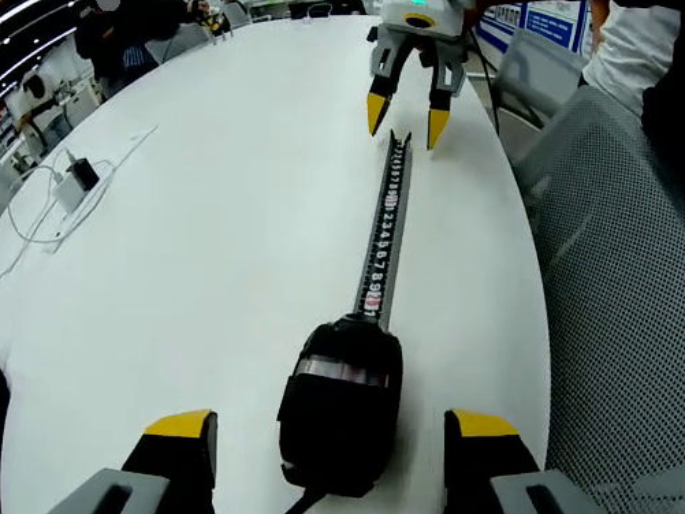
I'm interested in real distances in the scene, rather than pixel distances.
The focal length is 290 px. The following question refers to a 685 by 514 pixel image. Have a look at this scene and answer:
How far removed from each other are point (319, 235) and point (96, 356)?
23.4 cm

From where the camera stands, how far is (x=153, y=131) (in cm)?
41.4

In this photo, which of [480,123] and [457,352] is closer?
[457,352]

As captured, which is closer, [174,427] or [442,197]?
[174,427]

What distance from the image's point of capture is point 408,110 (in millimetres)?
387

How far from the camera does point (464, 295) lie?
0.21 metres

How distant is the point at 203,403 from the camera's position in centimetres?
16.2

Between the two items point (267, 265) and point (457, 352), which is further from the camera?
point (267, 265)

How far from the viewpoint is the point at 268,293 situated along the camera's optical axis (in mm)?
213

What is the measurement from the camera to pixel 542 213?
0.821 ft

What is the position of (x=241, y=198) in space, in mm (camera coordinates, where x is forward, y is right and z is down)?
(278, -102, -60)

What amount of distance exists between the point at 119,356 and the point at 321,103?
0.42 meters

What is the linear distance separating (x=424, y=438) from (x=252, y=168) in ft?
1.00

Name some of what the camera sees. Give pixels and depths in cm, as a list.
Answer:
- blade (384, 227): 23.7 cm
- case (342, 406): 8.8 cm

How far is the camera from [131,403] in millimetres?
156

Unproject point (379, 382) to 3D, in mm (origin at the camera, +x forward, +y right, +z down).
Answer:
(93, 13, 43)

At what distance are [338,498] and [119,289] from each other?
0.26m

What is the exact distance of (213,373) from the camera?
175 mm
